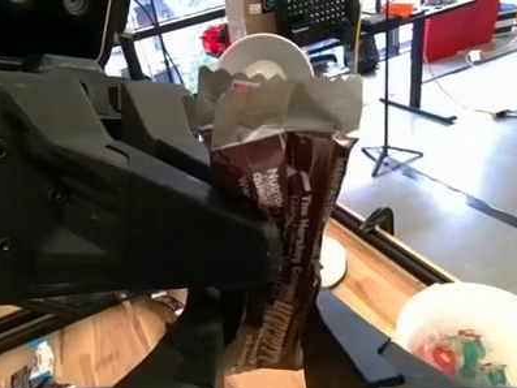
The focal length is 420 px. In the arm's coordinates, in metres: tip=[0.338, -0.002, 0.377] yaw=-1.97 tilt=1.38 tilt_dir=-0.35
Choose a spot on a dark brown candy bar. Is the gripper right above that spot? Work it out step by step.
Dark brown candy bar: at (298, 224)
Spot straight below the gripper: (273, 306)
Gap right in the picture ≈ 0.009 m
Gap up in the picture ≈ -0.008 m (measured in the arm's xy plane; from this camera angle, the point appears above the landing spot)
Picture right, in the arm's axes = (cos(yaw), sin(yaw)) = (cos(-1.97), sin(-1.97)) = (-0.389, -0.921)
Picture up, in the arm's axes = (-sin(yaw), cos(yaw)) = (0.921, -0.389)
Move = gap right * picture right + gap up * picture up = 0.009 * (-0.389, -0.921) + (-0.008) * (0.921, -0.389) = (-0.011, -0.005) m
Goal = tip + move = (0.338, -0.002) + (-0.011, -0.005) = (0.327, -0.007) m
Distance to move = sqrt((-0.011)^2 + (-0.005)^2) = 0.012 m
Lined up (within 0.02 m)? 0.012 < 0.02, so yes
